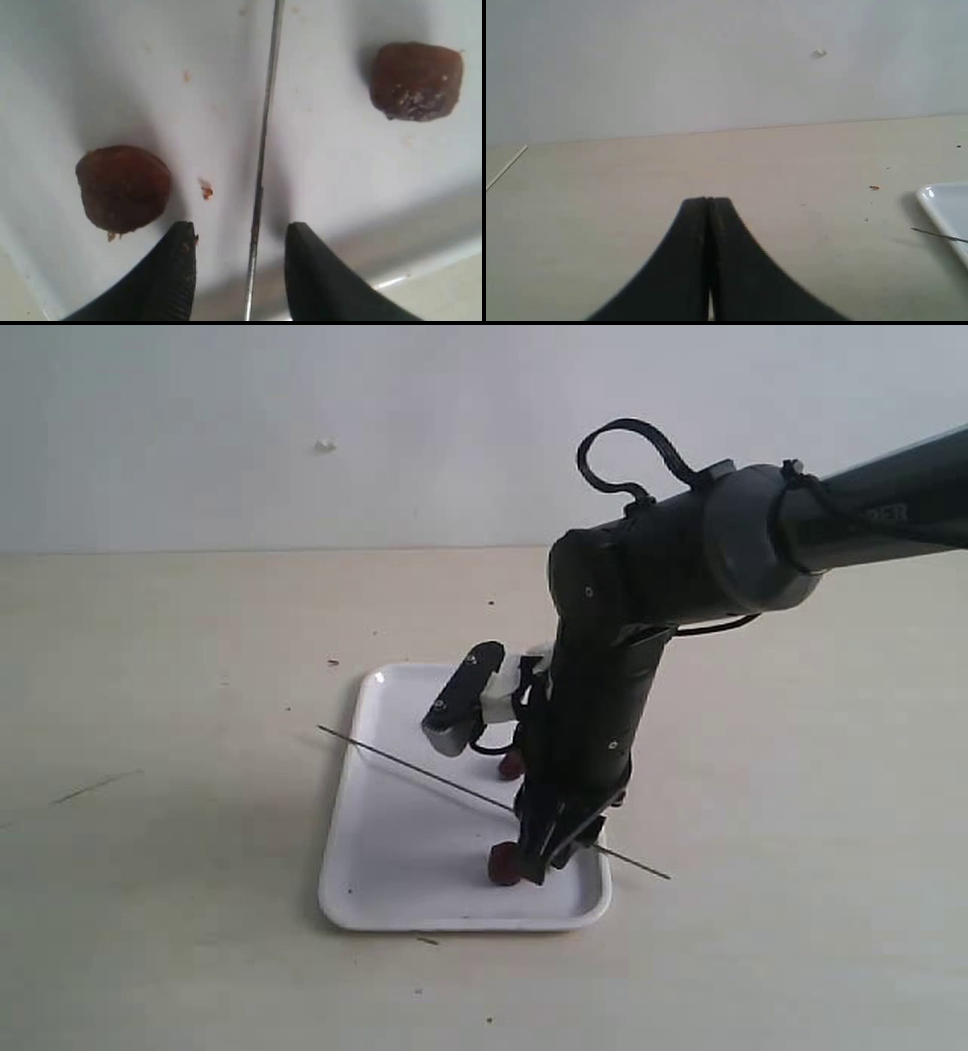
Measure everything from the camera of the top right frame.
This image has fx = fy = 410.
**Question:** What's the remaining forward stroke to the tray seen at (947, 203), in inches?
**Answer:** It's 11.9 in.

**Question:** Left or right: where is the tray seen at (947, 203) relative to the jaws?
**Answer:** My answer: right.

